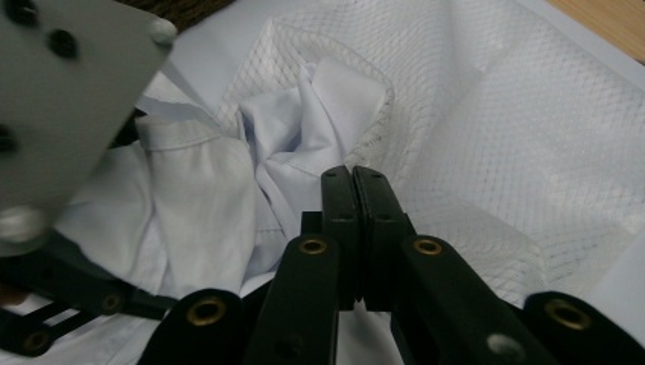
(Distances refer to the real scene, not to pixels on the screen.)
Between pixel (524,50) and pixel (530,307), the distance is 25.1 centimeters.
Between pixel (629,50) and pixel (298,263), the distance is 34.2 centimeters.
Between pixel (235,90) and pixel (595,216), the distance is 25.0 centimeters.
Between pixel (298,263) and pixel (595,216), the one closer to the camera is pixel (298,263).
Looking through the camera, pixel (629,50) is about 26.4 centimeters away.
Pixel (414,113) sits 22.6 centimeters from the camera.
Relative to the camera, pixel (524,50) sits at a depth of 24.6 centimeters.
Along the camera's viewing axis, pixel (235,90) is 23.6 centimeters out.
